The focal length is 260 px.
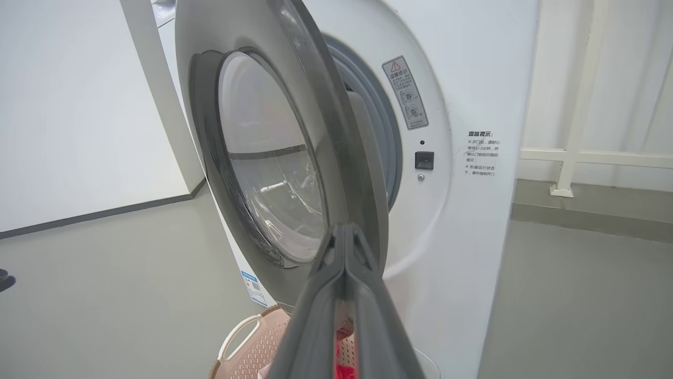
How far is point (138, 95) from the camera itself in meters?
1.582

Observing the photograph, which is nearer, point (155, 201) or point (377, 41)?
point (377, 41)

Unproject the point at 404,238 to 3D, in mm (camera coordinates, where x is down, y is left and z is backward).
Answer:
(43, -101, -384)

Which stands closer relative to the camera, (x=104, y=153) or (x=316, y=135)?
(x=316, y=135)

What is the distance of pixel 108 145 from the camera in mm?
1603

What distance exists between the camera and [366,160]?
0.597 ft

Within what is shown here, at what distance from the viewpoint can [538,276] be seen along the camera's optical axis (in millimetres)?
725

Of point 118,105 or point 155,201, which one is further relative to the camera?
point 155,201

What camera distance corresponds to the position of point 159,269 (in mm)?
1072

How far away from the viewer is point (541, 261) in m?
0.778

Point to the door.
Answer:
(294,157)

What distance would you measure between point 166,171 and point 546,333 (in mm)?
2248

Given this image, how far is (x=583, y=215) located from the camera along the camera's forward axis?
2.880ft

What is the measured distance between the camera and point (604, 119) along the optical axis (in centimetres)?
87.4

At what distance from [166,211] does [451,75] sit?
1.993 m

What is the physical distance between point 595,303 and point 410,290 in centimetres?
59.1

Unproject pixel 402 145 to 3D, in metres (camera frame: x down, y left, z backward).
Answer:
(-0.084, -0.086, -0.336)

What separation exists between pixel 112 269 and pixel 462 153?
144.4 centimetres
